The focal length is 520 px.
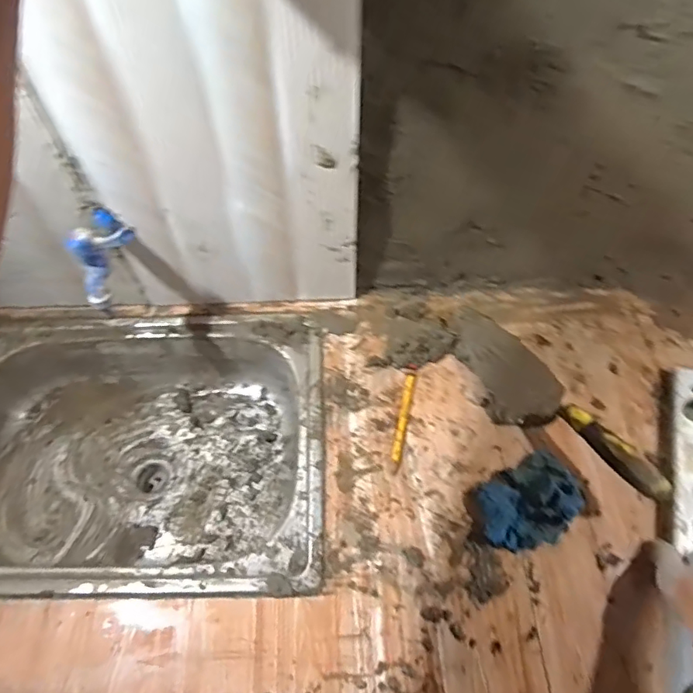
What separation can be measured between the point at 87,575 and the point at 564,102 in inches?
29.51

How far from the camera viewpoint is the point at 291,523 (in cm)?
61.6

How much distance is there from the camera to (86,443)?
81.9 cm

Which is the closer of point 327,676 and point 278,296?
point 327,676

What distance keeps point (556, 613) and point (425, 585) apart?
14.0 cm

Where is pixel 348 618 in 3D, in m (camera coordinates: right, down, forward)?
(0.002, 0.297, 0.550)

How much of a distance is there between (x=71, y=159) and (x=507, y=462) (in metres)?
0.627

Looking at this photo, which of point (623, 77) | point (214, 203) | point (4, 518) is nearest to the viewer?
point (623, 77)

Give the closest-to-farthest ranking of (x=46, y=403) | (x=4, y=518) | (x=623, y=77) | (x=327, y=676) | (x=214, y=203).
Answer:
(x=327, y=676)
(x=623, y=77)
(x=214, y=203)
(x=4, y=518)
(x=46, y=403)

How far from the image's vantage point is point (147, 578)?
573 millimetres

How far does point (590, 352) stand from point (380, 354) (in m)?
0.293

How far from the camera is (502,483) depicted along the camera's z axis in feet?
2.065

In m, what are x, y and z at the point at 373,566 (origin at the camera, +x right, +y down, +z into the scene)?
(0.030, 0.252, 0.583)

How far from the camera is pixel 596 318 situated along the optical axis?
79.3 cm

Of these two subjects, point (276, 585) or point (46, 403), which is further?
point (46, 403)

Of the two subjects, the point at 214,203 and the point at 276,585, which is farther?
the point at 214,203

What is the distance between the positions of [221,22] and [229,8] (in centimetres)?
1.5

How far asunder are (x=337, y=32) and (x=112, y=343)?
536 mm

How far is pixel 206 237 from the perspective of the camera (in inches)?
28.00

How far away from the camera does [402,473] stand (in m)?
0.647

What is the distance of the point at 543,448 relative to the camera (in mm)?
671

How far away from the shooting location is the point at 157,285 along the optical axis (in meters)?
0.781

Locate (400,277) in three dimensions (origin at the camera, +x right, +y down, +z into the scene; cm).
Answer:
(7.9, -10.0, 79.2)
